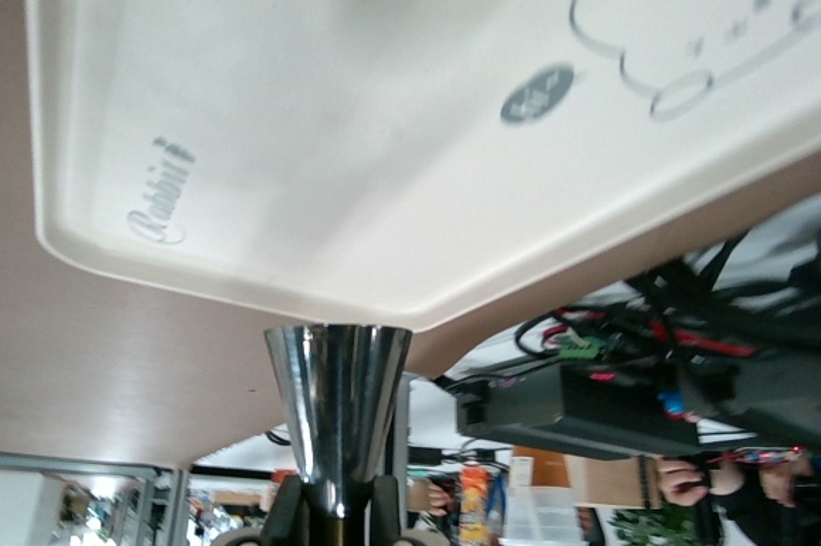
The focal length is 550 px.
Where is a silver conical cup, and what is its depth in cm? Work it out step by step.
Pixel: (337, 372)
Endpoints: (338, 326), (338, 517)
Size in the image = 517 - 326 = 191 px
True size: about 4.8 cm
Distance = focal length * true size / size in the image = 550 * 4.8 / 191 = 13.8 cm
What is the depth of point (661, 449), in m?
0.534
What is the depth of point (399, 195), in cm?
23.1
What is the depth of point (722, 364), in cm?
36.0
